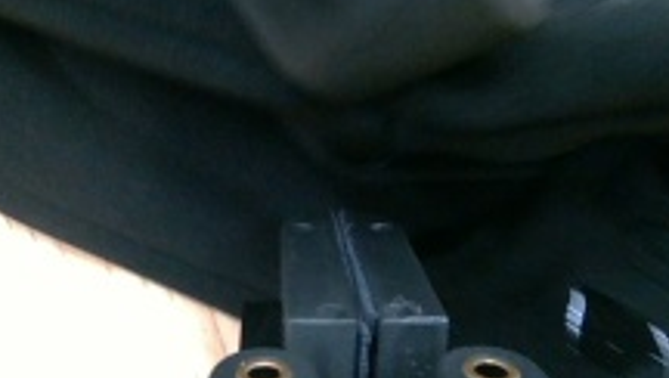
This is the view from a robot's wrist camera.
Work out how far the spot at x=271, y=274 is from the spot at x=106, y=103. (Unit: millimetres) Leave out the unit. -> 48
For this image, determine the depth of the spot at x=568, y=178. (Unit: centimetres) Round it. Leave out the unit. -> 13
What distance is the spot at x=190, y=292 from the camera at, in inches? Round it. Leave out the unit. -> 4
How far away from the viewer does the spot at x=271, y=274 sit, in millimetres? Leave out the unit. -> 112
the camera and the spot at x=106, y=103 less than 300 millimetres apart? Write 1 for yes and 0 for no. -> 1
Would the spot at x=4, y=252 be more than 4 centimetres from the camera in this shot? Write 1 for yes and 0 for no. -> 1
